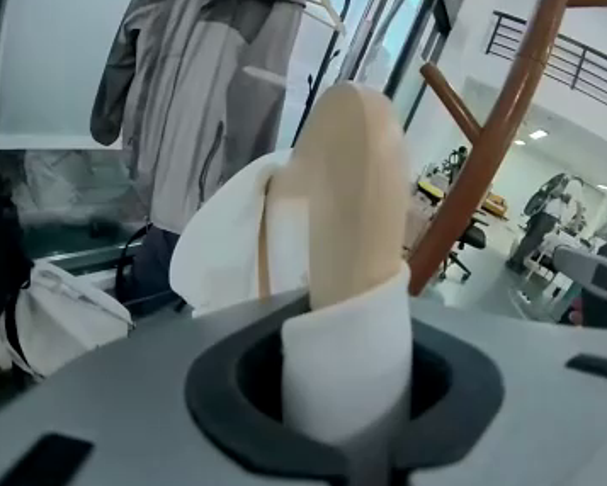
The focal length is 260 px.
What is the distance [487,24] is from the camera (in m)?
2.434

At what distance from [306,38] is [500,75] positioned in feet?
12.538

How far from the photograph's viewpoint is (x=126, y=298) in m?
1.081

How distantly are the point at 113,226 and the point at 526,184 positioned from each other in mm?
7094

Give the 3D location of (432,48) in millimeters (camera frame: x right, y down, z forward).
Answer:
(1580, -2307, 2276)

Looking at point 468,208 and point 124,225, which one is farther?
point 124,225

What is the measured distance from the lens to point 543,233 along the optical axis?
2.638m

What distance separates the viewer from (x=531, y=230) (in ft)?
9.129

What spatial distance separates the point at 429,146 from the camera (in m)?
3.157

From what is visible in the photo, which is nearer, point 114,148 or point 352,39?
point 114,148

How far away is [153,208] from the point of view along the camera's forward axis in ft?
2.285

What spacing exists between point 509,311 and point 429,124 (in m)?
2.386

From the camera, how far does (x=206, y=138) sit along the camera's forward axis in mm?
577

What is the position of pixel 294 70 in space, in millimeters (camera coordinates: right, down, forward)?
(-66, -902, 1158)

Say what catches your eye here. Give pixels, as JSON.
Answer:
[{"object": "wooden hanger", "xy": [354, 167]}]

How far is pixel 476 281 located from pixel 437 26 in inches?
120.28

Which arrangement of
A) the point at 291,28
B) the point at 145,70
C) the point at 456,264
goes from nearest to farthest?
the point at 291,28 → the point at 145,70 → the point at 456,264

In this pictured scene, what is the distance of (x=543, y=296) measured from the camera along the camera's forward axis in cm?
275.7
